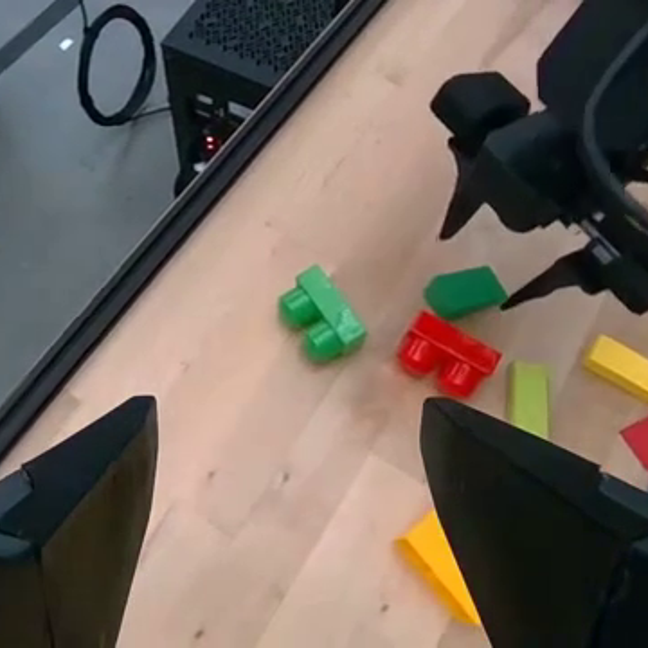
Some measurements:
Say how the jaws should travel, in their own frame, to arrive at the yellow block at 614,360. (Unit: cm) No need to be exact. right by 26 / down by 11 / forward by 29
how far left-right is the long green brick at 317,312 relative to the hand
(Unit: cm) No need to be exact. right by 4
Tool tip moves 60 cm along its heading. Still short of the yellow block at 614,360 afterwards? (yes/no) No.
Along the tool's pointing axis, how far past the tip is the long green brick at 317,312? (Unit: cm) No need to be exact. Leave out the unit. 31
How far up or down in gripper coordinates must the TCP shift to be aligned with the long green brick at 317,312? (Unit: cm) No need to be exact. down by 8
